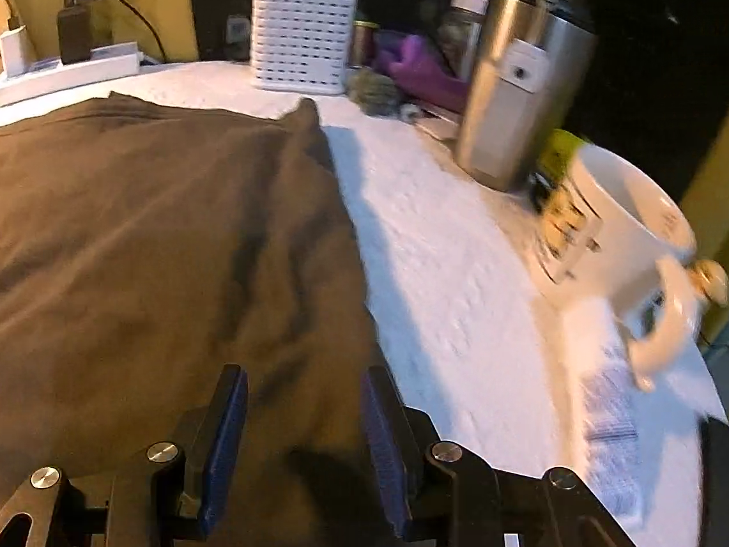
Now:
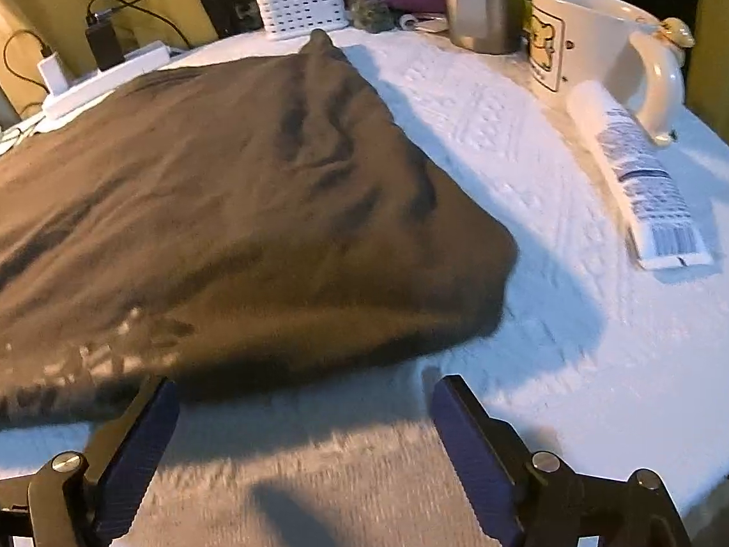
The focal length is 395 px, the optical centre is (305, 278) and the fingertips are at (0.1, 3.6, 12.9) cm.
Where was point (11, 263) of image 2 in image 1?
out of view
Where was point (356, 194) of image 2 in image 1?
[298, 422]
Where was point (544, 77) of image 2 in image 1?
[548, 260]
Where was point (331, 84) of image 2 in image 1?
[304, 203]
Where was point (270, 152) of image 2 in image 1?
[211, 303]
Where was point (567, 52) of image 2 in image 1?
[588, 252]
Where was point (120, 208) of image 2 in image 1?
[24, 313]
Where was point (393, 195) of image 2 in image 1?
[340, 436]
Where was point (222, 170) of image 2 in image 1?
[149, 305]
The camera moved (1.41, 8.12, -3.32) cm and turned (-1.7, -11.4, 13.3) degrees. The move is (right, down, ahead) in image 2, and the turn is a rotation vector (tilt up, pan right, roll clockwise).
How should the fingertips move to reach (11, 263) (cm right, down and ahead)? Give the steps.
Same point in image 1: out of view, so can't triangulate
Depth by eye ≈ 20.6 cm
Right of the camera ≈ -19.3 cm
Down from the camera ≈ -1.0 cm
From the fingertips = (right, down, depth) - fingertips = (-19.3, -1.0, 20.6) - (0.1, 3.6, 12.9) = (-19.4, -4.6, 7.7) cm
Would closing now pinch that exact spot? no
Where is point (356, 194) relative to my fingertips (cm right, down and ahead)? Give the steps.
Same point in image 1: (298, 422)
Lens distortion: small
Corrected for the turn = (298, 422) rotated by (1.7, 11.4, -13.3) degrees = (409, 401)
Disparity in y = 401 - 194 = 207 px
Pixels from centre = 401 - 278 = 123 px
Depth = (focal length * move down - pixels from centre * move ahead) / disparity = (395 * 8.12 - 123 * (-3.32)) / 207 = (3207.4 - (-408.36)) / 207 = 3615.76 / 207 = 17.5 cm
Right of the camera = (x - centre x) * depth / focal length = (356 - 305) * 17.5 / 395 = 2.3 cm
Down from the camera = (y - centre y) * depth / focal length = (194 - 278) * 17.5 / 395 = -3.7 cm
From the fingertips = (right, down, depth) - fingertips = (2.3, -3.7, 17.5) - (0.1, 3.6, 12.9) = (2.2, -7.3, 4.6) cm
Would closing now pinch that exact spot? no
